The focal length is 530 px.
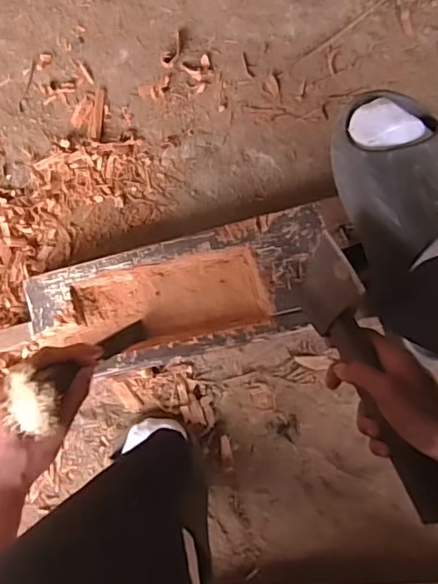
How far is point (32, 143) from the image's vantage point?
25.75 inches

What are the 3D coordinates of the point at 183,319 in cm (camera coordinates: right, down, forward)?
(-4.5, 3.0, 64.3)

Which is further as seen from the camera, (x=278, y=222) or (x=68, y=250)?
(x=68, y=250)

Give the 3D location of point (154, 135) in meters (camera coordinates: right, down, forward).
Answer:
(-0.083, -0.199, 0.643)

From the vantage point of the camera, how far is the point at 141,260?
0.61m

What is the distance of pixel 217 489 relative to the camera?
70.4 cm

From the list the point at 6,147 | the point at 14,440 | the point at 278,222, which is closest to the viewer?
the point at 14,440

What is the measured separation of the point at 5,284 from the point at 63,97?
0.843ft

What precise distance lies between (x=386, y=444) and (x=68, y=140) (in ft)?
1.60

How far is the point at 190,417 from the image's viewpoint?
27.01 inches

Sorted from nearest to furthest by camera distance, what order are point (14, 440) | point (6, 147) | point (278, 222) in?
1. point (14, 440)
2. point (278, 222)
3. point (6, 147)

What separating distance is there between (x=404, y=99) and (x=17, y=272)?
19.56 inches

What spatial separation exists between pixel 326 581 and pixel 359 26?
0.66 m

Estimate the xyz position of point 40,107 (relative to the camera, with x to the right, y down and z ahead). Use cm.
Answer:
(-23.4, -24.2, 64.4)

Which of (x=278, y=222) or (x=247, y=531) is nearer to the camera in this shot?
(x=278, y=222)

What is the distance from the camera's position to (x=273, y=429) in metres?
0.69

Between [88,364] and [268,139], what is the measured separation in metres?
0.34

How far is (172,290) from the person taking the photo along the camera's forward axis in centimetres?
64.1

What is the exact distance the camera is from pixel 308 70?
0.62m

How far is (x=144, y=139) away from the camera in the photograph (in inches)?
25.30

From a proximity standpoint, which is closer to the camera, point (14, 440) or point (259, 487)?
point (14, 440)

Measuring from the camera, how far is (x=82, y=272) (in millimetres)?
616

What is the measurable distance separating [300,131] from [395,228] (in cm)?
19.9
